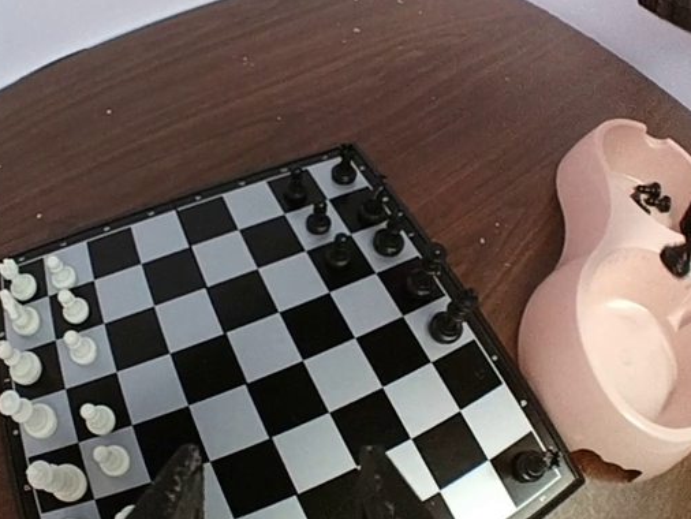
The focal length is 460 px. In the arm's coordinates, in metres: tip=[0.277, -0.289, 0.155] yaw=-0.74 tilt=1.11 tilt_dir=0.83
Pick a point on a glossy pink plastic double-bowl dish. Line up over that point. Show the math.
Glossy pink plastic double-bowl dish: at (612, 324)
Where the gripper would land: (280, 509)
Gap right in the image ~ 0.224 m
Gap up in the image ~ 0.094 m
Image right, in the arm's axes = (cos(yaw), sin(yaw)) = (cos(-0.74), sin(-0.74)) = (0.738, -0.674)
Image up, in the arm's axes = (-sin(yaw), cos(yaw)) = (0.674, 0.738)
Move = gap right * image right + gap up * image up = 0.224 * (0.738, -0.674) + 0.094 * (0.674, 0.738) = (0.229, -0.082) m
Goal = tip + move = (0.277, -0.289) + (0.229, -0.082) = (0.506, -0.371) m
Distance to move = sqrt(0.229**2 + (-0.082)**2) = 0.243 m
Lined up already (within 0.02 m)? 0.243 >= 0.02, so no
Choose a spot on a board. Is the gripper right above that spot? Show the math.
Board: at (254, 353)
Where the gripper would land: (280, 509)
Gap right in the image ~ -0.015 m
Gap up in the image ~ 0.083 m
Image right, in the arm's axes = (cos(yaw), sin(yaw)) = (cos(-0.74), sin(-0.74)) = (0.738, -0.674)
Image up, in the arm's axes = (-sin(yaw), cos(yaw)) = (0.674, 0.738)
Move = gap right * image right + gap up * image up = -0.015 * (0.738, -0.674) + 0.083 * (0.674, 0.738) = (0.045, 0.071) m
Goal = tip + move = (0.277, -0.289) + (0.045, 0.071) = (0.322, -0.218) m
Distance to move = sqrt(0.045**2 + 0.071**2) = 0.084 m
Lined up (within 0.02 m)? 0.084 >= 0.02, so no
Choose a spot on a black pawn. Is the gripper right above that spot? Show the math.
Black pawn: at (317, 221)
Where the gripper would land: (280, 509)
Gap right in the image ~ 0.021 m
Gap up in the image ~ 0.165 m
Image right, in the arm's axes = (cos(yaw), sin(yaw)) = (cos(-0.74), sin(-0.74)) = (0.738, -0.674)
Image up, in the arm's axes = (-sin(yaw), cos(yaw)) = (0.674, 0.738)
Move = gap right * image right + gap up * image up = 0.021 * (0.738, -0.674) + 0.165 * (0.674, 0.738) = (0.127, 0.108) m
Goal = tip + move = (0.277, -0.289) + (0.127, 0.108) = (0.404, -0.181) m
Distance to move = sqrt(0.127**2 + 0.108**2) = 0.167 m
Lined up (within 0.02 m)? 0.167 >= 0.02, so no
